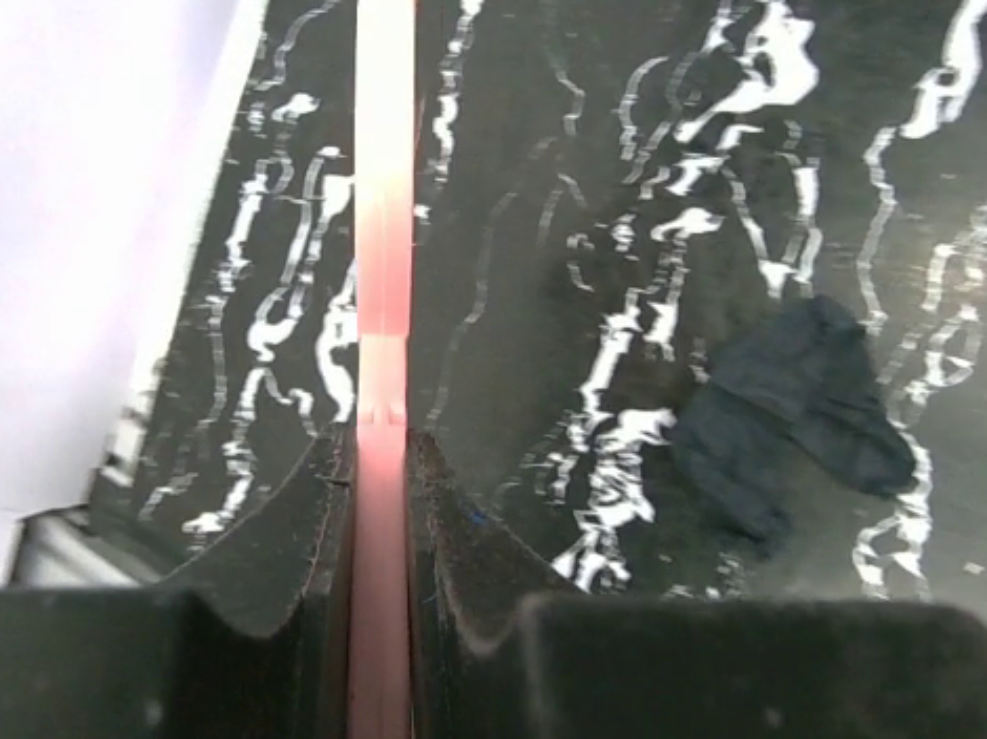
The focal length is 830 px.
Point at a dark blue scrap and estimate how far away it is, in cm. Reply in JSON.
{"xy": [788, 414], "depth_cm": 28.7}
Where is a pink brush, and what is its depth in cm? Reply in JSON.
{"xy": [387, 219], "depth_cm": 13.3}
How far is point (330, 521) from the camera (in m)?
0.099
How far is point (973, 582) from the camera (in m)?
0.264
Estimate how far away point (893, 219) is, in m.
0.275
